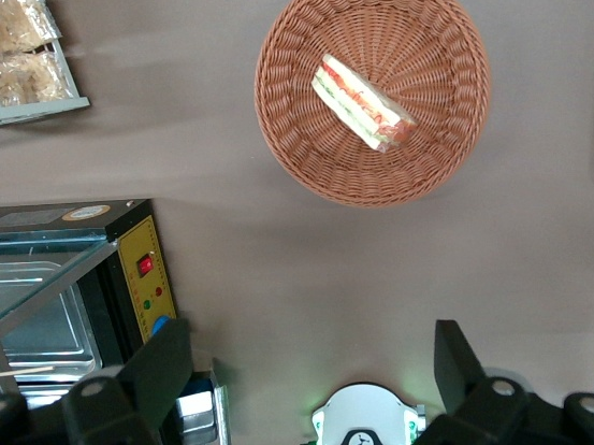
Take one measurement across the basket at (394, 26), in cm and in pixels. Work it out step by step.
Physical size ≈ 29.1 cm
Edges: (255, 87), (489, 87)
Apparent size = 489 − 255 = 234 px
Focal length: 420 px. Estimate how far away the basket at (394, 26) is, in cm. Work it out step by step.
Distance from the camera = focal length × physical size ÷ apparent size = 420 × 29.1 ÷ 234 = 52.2 cm
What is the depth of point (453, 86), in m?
0.546
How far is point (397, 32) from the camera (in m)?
0.532
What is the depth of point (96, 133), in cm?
61.9
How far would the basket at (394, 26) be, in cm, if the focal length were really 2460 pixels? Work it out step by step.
Distance from the camera = focal length × physical size ÷ apparent size = 2460 × 29.1 ÷ 234 = 305.9 cm
